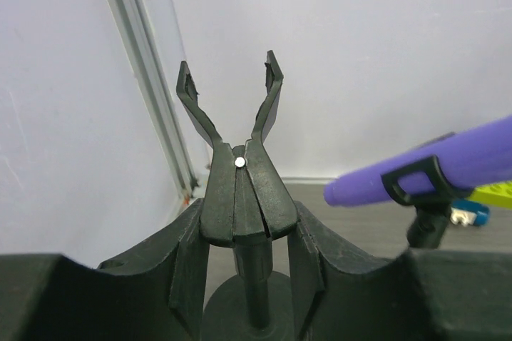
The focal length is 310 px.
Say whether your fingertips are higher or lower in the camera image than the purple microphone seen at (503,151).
lower
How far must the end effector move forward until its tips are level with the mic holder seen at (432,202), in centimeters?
3.5
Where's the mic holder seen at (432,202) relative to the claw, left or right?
right
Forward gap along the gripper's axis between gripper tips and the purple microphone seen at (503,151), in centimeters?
2.4
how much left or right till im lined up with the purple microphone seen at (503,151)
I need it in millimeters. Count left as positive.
-129
